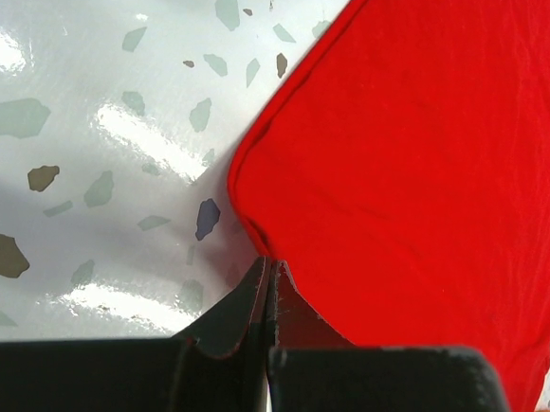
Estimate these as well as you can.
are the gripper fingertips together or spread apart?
Together at the tips
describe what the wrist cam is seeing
Black gripper fingers at the edge of a red cloth lying on a shiny pale surface with grey, green and brown speckles.
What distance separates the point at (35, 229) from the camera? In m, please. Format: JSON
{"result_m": 0.151}
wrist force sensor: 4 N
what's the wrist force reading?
4 N
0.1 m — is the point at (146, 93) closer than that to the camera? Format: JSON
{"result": false}
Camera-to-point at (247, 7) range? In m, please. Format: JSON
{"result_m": 0.182}
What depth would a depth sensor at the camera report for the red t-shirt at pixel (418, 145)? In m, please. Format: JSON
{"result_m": 0.277}
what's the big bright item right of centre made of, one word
Fabric
